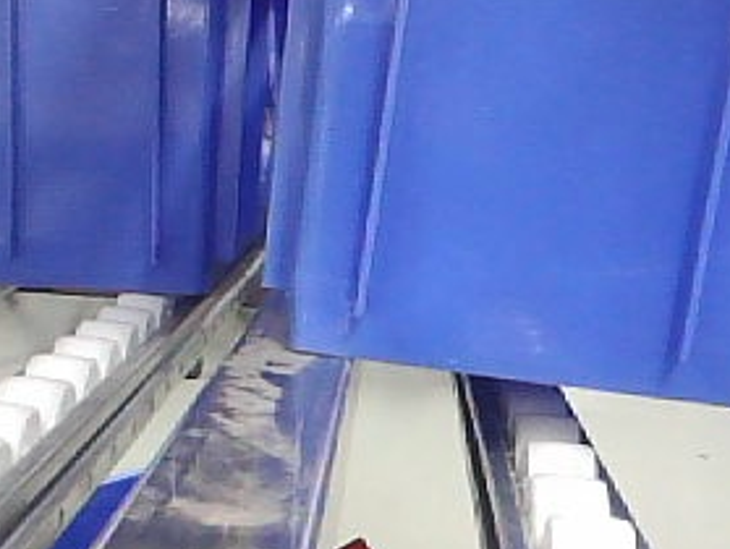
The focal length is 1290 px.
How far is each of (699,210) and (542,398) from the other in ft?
0.30

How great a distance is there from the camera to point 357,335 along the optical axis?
40.7cm

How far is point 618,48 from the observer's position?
0.39 meters

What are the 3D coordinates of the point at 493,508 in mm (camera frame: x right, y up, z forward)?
(41, -75, 409)

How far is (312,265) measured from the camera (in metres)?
0.40

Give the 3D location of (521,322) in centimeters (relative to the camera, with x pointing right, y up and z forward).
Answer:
(5.0, -1.5, 40.7)

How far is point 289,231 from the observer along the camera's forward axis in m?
0.41

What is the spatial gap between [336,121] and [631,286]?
10.6 cm

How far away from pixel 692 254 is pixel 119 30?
0.32m

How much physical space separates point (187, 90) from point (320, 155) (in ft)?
0.82

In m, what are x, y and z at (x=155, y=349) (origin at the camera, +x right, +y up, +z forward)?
(-0.097, -0.035, 0.607)

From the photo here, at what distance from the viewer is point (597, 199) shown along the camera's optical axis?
40.1 cm

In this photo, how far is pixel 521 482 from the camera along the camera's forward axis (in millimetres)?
404

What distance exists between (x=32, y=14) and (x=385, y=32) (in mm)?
284

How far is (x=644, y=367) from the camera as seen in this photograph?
41.1 cm

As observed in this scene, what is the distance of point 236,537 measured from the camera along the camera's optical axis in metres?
0.31

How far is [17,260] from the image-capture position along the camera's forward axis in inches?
25.24

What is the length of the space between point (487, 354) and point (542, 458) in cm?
4.0
